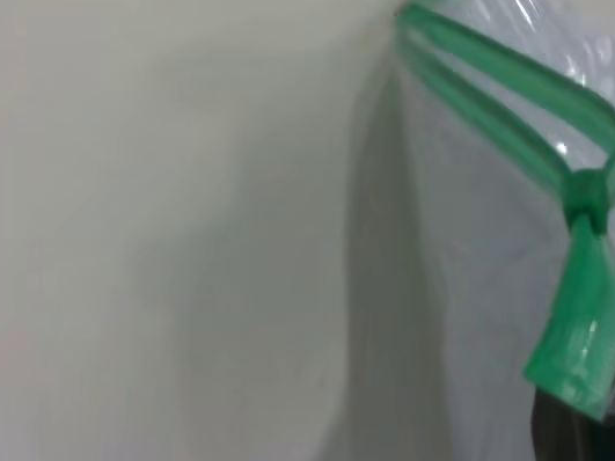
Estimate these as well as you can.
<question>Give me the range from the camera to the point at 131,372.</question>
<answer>26.5 centimeters</answer>
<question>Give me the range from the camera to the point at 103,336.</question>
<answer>27.0 centimeters</answer>
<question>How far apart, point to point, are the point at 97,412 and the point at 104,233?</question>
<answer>6.9 centimeters</answer>
